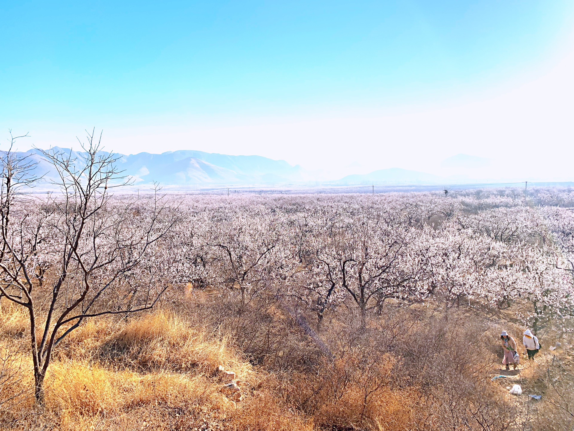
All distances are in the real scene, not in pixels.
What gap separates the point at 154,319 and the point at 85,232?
9017 mm

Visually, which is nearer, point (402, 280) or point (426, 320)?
point (426, 320)

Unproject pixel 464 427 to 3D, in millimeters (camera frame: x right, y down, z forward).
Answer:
(3402, 4060, 5496)

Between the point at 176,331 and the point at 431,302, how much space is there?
1577 cm

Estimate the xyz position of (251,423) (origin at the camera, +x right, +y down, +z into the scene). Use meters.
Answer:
(-0.67, 3.91, 5.41)

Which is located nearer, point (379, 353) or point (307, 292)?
point (379, 353)

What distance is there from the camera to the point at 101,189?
18.0 feet

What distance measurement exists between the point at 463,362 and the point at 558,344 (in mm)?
8621

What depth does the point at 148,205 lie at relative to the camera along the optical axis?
45.5 metres

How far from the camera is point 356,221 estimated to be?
1154 inches

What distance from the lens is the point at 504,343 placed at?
37.8 feet

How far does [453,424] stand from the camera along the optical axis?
5398 mm

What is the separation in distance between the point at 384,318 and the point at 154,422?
9870mm

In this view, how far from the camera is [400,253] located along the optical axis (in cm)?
1795

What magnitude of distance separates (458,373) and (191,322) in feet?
26.4

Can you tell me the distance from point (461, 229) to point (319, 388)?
27.5m

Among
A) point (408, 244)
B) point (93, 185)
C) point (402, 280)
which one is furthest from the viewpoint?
point (408, 244)

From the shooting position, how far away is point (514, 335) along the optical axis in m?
14.4

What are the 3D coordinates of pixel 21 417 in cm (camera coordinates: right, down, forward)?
(-405, 309, 438)

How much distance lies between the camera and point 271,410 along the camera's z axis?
571 cm

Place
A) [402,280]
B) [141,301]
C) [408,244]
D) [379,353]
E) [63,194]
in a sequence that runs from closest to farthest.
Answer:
[63,194] → [379,353] → [141,301] → [402,280] → [408,244]

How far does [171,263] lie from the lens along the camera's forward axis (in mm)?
14078
